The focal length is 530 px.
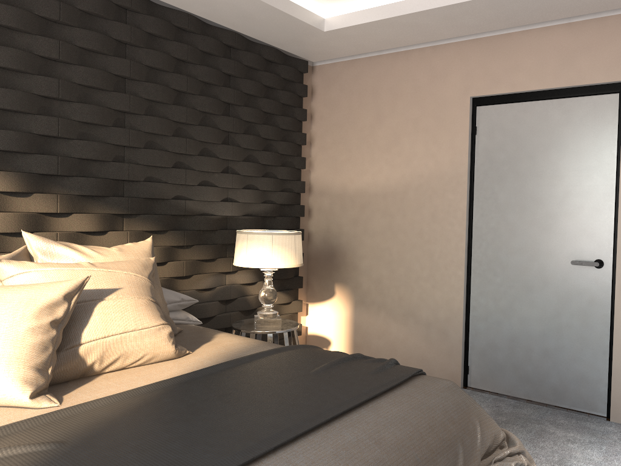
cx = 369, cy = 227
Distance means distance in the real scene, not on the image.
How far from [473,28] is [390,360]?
2.38 m

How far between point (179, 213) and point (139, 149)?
1.54 feet

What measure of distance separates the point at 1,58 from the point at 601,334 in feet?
12.0

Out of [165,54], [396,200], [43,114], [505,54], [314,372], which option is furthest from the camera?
[396,200]

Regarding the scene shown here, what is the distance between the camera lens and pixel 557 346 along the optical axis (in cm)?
353

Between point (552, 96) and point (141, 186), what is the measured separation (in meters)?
2.67

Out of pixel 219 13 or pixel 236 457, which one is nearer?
pixel 236 457

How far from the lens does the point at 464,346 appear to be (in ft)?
12.7

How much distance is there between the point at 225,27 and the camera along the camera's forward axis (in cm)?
380

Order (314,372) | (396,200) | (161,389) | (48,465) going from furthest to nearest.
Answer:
1. (396,200)
2. (314,372)
3. (161,389)
4. (48,465)

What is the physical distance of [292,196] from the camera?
4331 mm

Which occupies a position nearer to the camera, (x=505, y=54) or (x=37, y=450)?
(x=37, y=450)

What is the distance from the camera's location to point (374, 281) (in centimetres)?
427

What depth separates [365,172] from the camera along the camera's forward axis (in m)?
4.31

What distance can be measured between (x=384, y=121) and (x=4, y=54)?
249 cm

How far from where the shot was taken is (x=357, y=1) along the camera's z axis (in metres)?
3.63

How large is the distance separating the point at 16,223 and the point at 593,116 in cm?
332

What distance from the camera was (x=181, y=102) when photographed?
3.45 meters

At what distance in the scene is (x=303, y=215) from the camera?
14.6 feet

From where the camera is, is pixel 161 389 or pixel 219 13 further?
pixel 219 13

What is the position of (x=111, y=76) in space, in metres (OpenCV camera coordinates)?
(-1.46, -0.86, 3.03)

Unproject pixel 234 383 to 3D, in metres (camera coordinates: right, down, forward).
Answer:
(-0.47, 0.54, 1.86)

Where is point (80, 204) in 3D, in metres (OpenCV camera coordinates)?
(-1.58, -0.13, 2.92)
